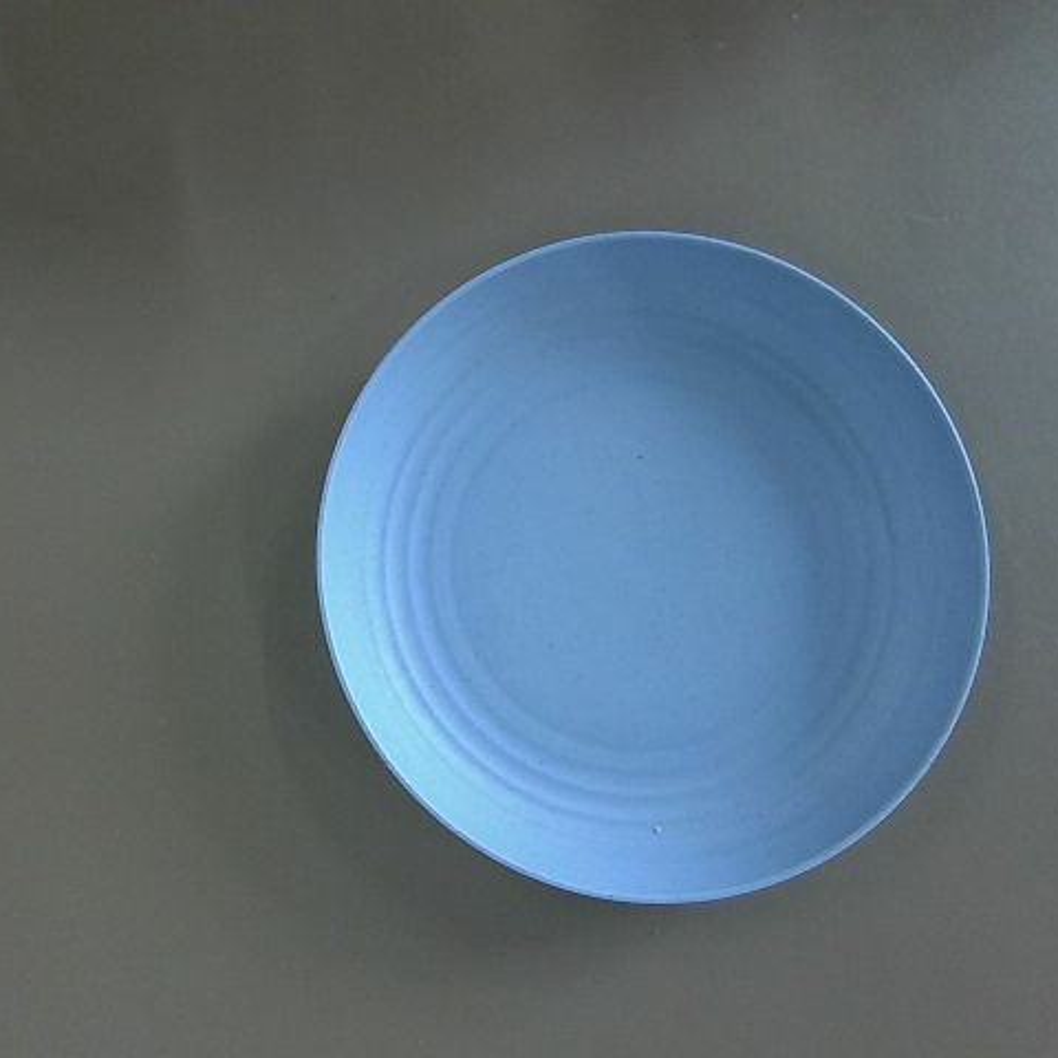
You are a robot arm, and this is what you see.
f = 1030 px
The plate is roughly 230 millimetres across.
The plate sits 369 millimetres from the camera.
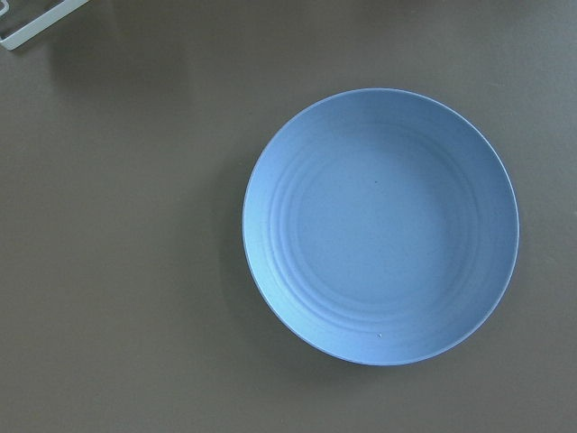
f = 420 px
The plate sits 367 millimetres from the camera.
